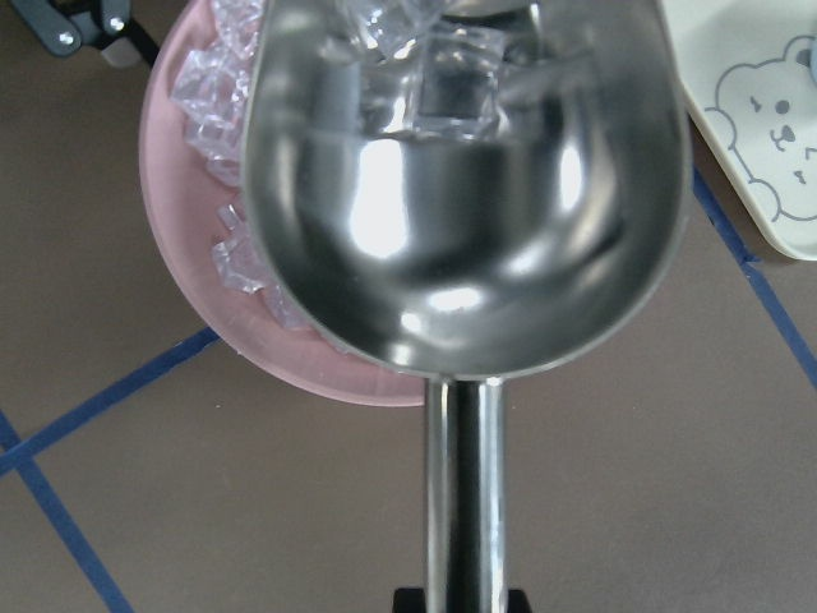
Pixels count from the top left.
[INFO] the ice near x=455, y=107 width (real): 1.8 cm
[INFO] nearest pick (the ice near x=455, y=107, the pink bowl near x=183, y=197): The ice
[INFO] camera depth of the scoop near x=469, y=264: 14.1 cm
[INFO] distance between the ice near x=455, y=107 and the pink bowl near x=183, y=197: 14.7 cm
